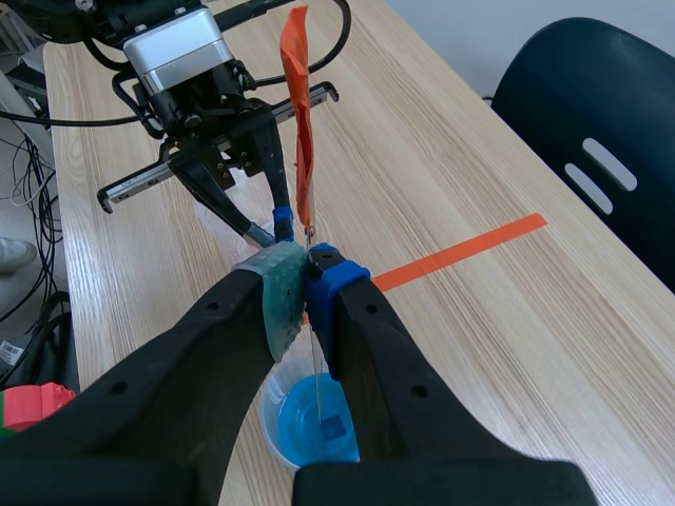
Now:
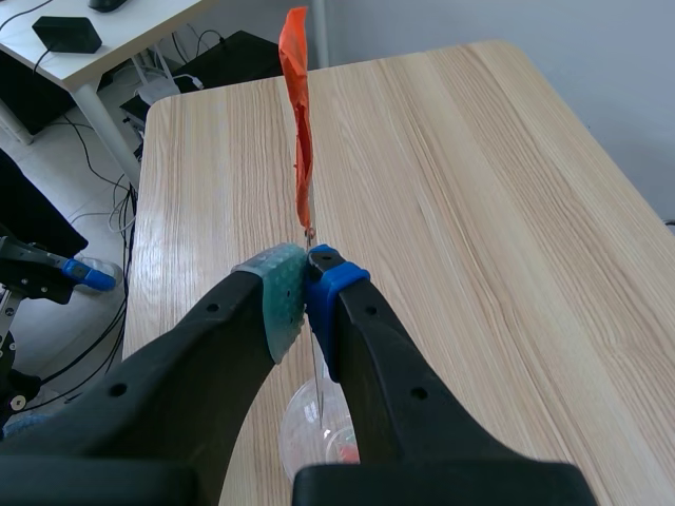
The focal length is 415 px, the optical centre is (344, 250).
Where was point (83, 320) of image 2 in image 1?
[1, 300]
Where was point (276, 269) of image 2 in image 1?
on the gripper
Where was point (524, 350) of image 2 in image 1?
[374, 169]
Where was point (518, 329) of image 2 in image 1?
[369, 158]
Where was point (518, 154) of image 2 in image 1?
[365, 51]
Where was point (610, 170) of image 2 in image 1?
[431, 55]
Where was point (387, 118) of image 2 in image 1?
[261, 37]
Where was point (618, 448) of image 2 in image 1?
[437, 212]
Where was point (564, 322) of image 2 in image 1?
[401, 149]
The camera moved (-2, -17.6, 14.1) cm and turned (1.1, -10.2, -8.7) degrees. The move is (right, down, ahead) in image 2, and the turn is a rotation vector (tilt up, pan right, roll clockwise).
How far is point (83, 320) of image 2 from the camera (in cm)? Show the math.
Match in image 1: (1, 300)
Lens distortion: too large to triangulate
Depth: about 122.2 cm
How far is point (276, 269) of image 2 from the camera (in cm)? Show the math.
Match in image 1: it moves with the camera, so can't triangulate
Depth: about 10.6 cm
